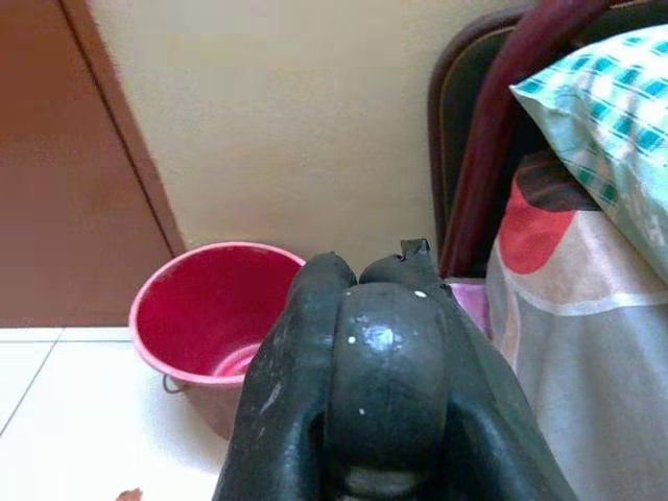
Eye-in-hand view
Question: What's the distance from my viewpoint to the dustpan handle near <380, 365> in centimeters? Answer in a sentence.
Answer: Along the camera's viewing axis, the dustpan handle near <380, 365> is 5.6cm out.

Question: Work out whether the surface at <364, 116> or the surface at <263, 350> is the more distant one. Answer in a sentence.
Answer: Seen from the camera, of the surface at <364, 116> and the surface at <263, 350> the further one is the surface at <364, 116>.

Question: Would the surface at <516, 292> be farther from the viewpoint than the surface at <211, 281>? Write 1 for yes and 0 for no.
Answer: 0

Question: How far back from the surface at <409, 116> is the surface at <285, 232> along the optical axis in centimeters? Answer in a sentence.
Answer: The depth of the surface at <285, 232> minus the depth of the surface at <409, 116> comes out to 15.8cm.

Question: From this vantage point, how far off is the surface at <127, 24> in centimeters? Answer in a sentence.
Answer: The distance between the lens and the surface at <127, 24> is 50.9cm.

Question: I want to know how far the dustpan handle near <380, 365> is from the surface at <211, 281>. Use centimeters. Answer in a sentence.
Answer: The Euclidean distance from the dustpan handle near <380, 365> to the surface at <211, 281> measures 70.7cm.

